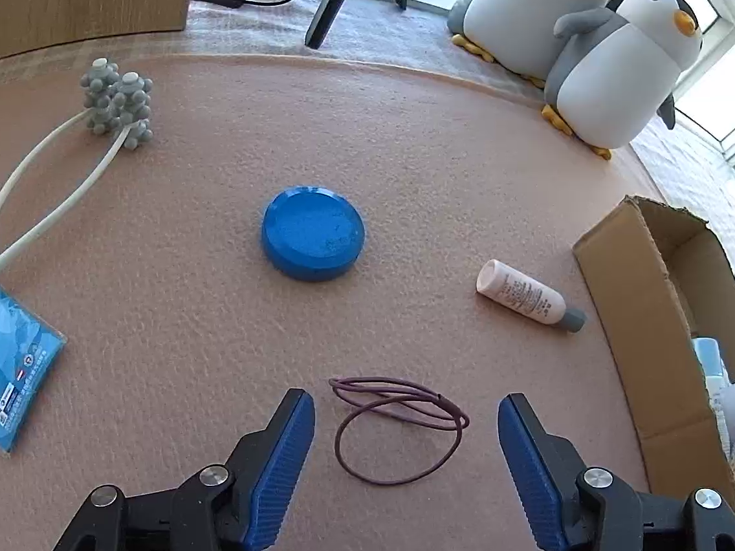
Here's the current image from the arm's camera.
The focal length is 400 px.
**Question:** Identify whichever of the blue round lid at pixel (312,232) and the grey cap at pixel (571,322) lies farther from the camera.
(A) the blue round lid (B) the grey cap
**Answer:** (B) the grey cap

**Question:** Would you mind estimating how wide the blue round lid at pixel (312,232) is?
(A) 32 mm (B) 77 mm (C) 50 mm (D) 121 mm
**Answer:** (C) 50 mm

**Question:** Checking: how far is the blue round lid at pixel (312,232) from the grey cap at pixel (571,322)?
(A) 33 mm (B) 72 mm (C) 15 mm (D) 158 mm
**Answer:** (D) 158 mm

